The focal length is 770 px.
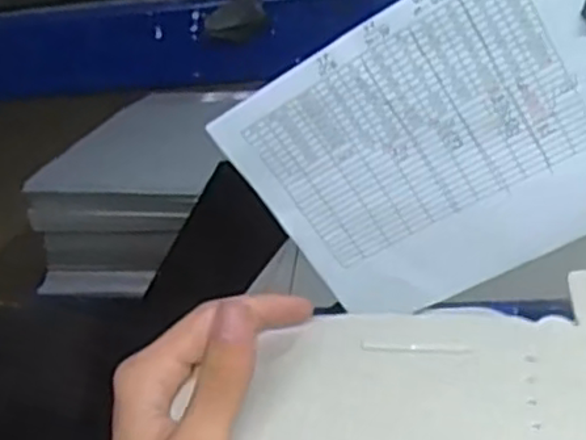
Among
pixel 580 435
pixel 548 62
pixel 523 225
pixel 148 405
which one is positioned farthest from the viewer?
pixel 523 225

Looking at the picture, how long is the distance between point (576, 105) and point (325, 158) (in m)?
0.169

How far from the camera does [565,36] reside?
0.472 m

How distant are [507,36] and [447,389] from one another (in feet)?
0.853

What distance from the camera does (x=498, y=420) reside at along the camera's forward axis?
0.290 meters

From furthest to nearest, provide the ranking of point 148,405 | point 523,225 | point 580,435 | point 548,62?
point 523,225
point 548,62
point 148,405
point 580,435

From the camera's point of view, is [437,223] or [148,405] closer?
[148,405]

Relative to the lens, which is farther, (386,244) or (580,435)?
(386,244)

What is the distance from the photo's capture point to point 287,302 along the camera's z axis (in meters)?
0.332

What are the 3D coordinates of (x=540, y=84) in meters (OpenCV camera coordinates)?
(0.160, -0.087, 0.490)

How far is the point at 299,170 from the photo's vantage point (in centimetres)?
53.5

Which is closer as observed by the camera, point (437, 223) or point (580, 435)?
point (580, 435)

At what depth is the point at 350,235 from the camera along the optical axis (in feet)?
1.831

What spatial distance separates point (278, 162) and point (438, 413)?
0.267m

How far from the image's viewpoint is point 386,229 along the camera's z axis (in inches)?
21.84

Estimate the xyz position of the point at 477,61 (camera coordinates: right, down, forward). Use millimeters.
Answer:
(118, -101, 488)

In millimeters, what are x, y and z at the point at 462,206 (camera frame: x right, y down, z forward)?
(120, -9, 539)

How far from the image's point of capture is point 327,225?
55.6cm

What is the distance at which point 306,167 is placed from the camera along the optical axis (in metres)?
0.534

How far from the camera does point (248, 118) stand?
513mm

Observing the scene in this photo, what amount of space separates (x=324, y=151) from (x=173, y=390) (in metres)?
0.247

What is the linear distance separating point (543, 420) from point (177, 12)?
0.343m

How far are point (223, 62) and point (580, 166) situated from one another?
9.85 inches
